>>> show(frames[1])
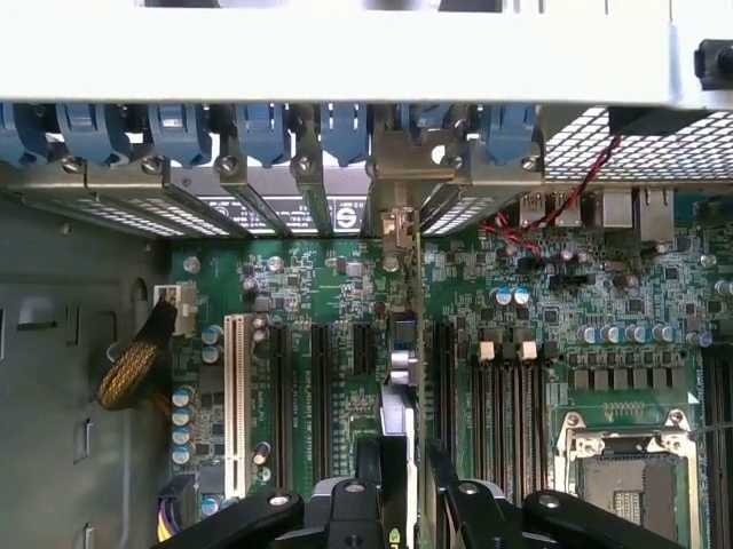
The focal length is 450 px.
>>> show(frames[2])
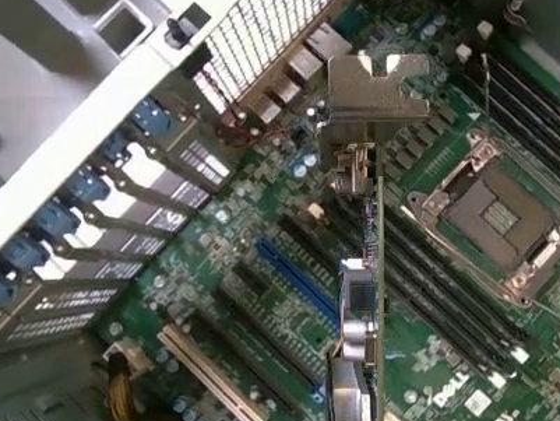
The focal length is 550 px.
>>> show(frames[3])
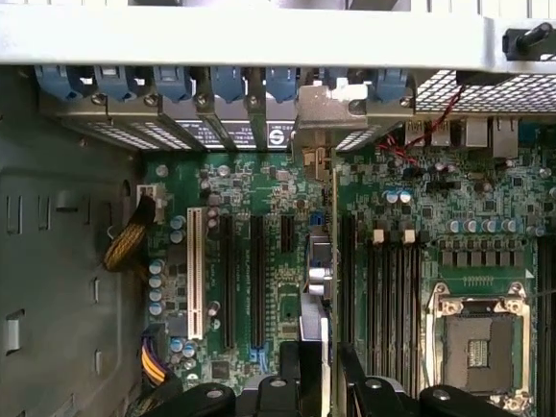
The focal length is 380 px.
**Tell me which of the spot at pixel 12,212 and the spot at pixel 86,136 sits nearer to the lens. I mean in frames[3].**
Looks like the spot at pixel 12,212.

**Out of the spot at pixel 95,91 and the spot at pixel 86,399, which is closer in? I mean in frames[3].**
The spot at pixel 95,91 is in front.

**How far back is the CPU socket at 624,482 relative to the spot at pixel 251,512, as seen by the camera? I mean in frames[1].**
The gap is 14.4 cm.

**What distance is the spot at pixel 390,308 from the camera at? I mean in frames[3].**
About 26.1 cm.

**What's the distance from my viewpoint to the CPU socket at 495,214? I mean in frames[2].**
Depth: 34.0 cm.

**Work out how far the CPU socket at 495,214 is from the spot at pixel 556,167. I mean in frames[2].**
My estimate is 4.8 cm.

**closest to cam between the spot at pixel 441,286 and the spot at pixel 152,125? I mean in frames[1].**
The spot at pixel 152,125 is the nearer one.

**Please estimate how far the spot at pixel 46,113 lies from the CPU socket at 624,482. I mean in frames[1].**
About 28.5 cm apart.

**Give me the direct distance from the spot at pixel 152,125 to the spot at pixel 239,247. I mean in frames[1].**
About 12.7 cm, straight-line.

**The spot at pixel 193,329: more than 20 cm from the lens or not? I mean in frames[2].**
yes

